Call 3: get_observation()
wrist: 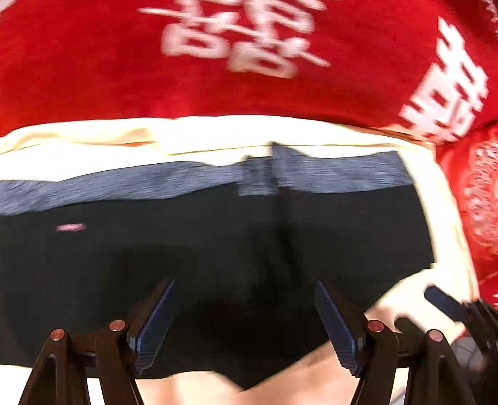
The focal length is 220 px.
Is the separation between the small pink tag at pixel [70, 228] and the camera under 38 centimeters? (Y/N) Y
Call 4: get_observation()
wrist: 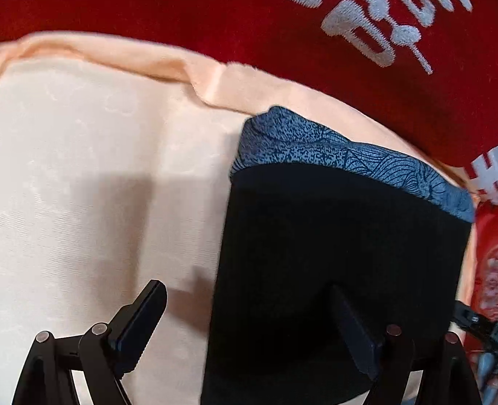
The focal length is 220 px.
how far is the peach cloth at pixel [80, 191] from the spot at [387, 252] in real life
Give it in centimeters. The Euclidean distance from the spot at [387, 252] to the peach cloth at pixel [80, 191] measures 21.2 centimeters.
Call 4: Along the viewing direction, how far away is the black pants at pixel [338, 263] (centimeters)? The depth at the black pants at pixel [338, 263] is 10.9 centimeters.
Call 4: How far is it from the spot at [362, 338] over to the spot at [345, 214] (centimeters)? Going straight from the spot at [362, 338] to the spot at [345, 214] covers 6.7 centimeters.
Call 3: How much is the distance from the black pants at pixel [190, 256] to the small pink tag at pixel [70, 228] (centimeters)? The segment joining the black pants at pixel [190, 256] and the small pink tag at pixel [70, 228] has a length of 12.8 centimeters.
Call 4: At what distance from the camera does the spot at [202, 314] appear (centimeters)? The spot at [202, 314] is at a depth of 14.3 centimeters.
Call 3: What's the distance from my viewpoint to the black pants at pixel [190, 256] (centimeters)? The black pants at pixel [190, 256] lie at roughly 21.0 centimeters from the camera.
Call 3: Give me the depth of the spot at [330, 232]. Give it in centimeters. The camera sees the spot at [330, 232] at a depth of 26.0 centimeters.
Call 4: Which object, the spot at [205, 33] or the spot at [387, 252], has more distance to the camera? Depth comparison of the spot at [205, 33] and the spot at [387, 252]: the farther is the spot at [205, 33].
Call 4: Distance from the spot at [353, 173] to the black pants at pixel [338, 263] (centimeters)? In the real scene, the black pants at pixel [338, 263] and the spot at [353, 173] are separated by 5.3 centimeters, point to point.
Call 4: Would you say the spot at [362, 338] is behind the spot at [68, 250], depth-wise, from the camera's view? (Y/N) N
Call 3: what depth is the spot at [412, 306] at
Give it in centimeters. The depth of the spot at [412, 306] is 27.6 centimeters.
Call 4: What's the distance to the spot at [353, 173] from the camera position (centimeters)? Looking through the camera, the spot at [353, 173] is about 12.2 centimeters away.
